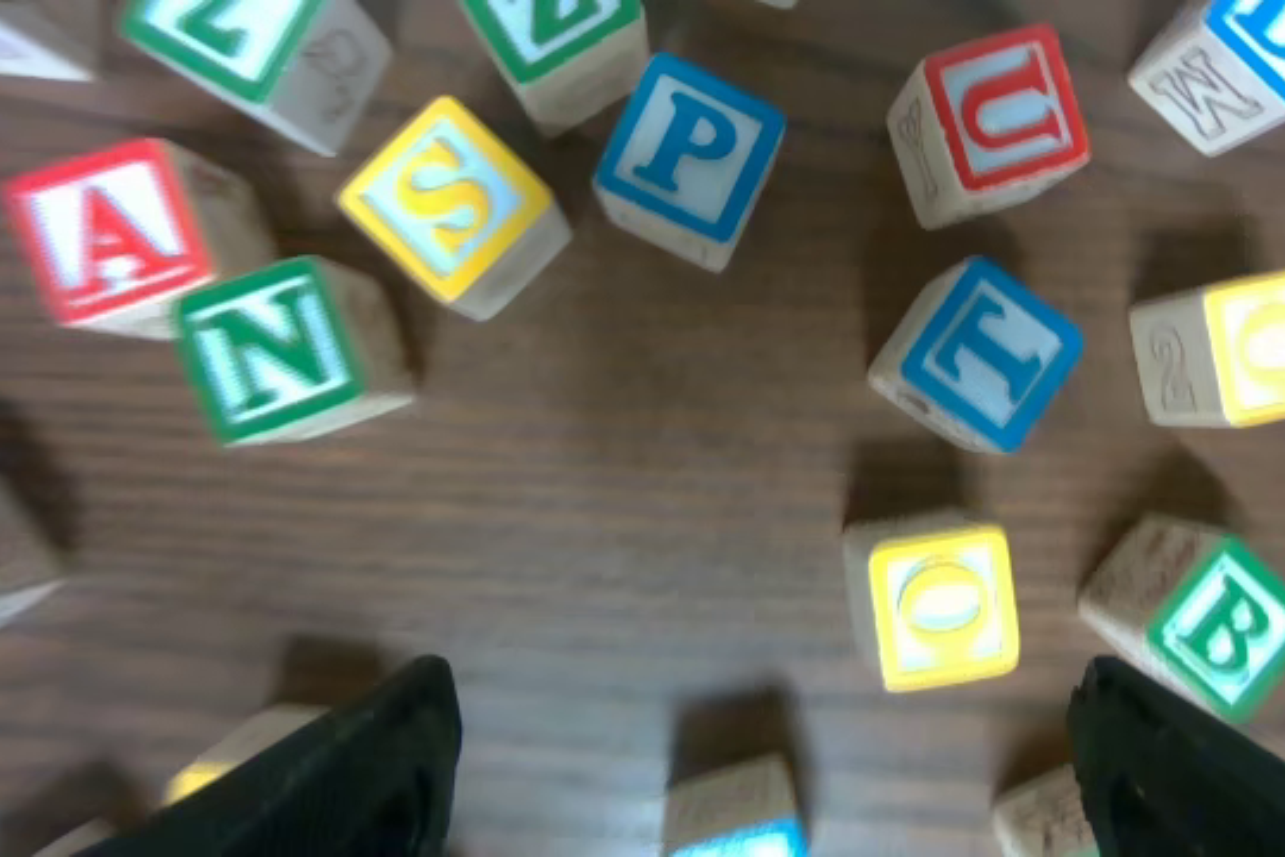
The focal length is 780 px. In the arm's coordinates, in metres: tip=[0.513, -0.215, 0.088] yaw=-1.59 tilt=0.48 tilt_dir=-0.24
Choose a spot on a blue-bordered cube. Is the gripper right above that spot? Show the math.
Blue-bordered cube: at (688, 158)
Going straight down, the gripper lands at: (712, 574)
Error right in the image ≈ -0.009 m
Error up in the image ≈ 0.089 m
Image right, in the arm's axes = (cos(yaw), sin(yaw)) = (cos(-1.59), sin(-1.59)) = (-0.019, -1.000)
Image up, in the arm's axes = (-sin(yaw), cos(yaw)) = (1.000, -0.019)
Move = error right × image right + error up × image up = -0.009 × (-0.019, -1.000) + 0.089 × (1.000, -0.019) = (0.089, 0.007) m
Goal = tip + move = (0.513, -0.215) + (0.089, 0.007) = (0.602, -0.208) m
Length of the move = √(0.089² + 0.007²) = 0.089 m
Lined up (within 0.02 m)? 0.089 ≥ 0.02, so no
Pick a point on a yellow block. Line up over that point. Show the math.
Yellow block: at (446, 198)
Going straight down, the gripper lands at: (712, 574)
Error right in the image ≈ -0.056 m
Error up in the image ≈ 0.079 m
Image right, in the arm's axes = (cos(yaw), sin(yaw)) = (cos(-1.59), sin(-1.59)) = (-0.019, -1.000)
Image up, in the arm's axes = (-sin(yaw), cos(yaw)) = (1.000, -0.019)
Move = error right × image right + error up × image up = -0.056 × (-0.019, -1.000) + 0.079 × (1.000, -0.019) = (0.080, 0.054) m
Goal = tip + move = (0.513, -0.215) + (0.080, 0.054) = (0.593, -0.161) m
Length of the move = √(0.080² + 0.054²) = 0.097 m
Already lined up (within 0.02 m)? 0.097 ≥ 0.02, so no
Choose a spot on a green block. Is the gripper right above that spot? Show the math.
Green block: at (1233, 629)
Going straight down, the gripper lands at: (712, 574)
Error right in the image ≈ 0.111 m
Error up in the image ≈ -0.007 m
Image right, in the arm's axes = (cos(yaw), sin(yaw)) = (cos(-1.59), sin(-1.59)) = (-0.019, -1.000)
Image up, in the arm's axes = (-sin(yaw), cos(yaw)) = (1.000, -0.019)
Move = error right × image right + error up × image up = 0.111 × (-0.019, -1.000) + (-0.007) × (1.000, -0.019) = (-0.009, -0.111) m
Goal = tip + move = (0.513, -0.215) + (-0.009, -0.111) = (0.504, -0.326) m
Length of the move = √((-0.009)² + (-0.111)²) = 0.111 m
Lined up (within 0.02 m)? 0.111 ≥ 0.02, so no
